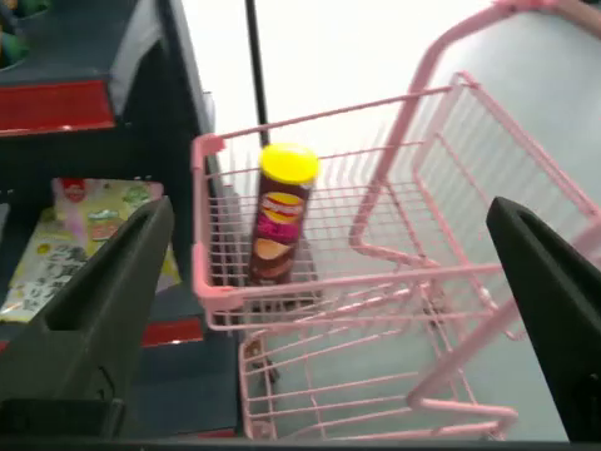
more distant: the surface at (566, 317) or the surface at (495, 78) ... the surface at (495, 78)
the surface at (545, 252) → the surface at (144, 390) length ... 1.046 metres
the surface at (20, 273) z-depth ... 0.697 metres
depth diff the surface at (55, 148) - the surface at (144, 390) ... -0.228 metres
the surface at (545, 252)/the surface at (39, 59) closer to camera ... the surface at (545, 252)
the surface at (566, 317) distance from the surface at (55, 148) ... 0.842 metres
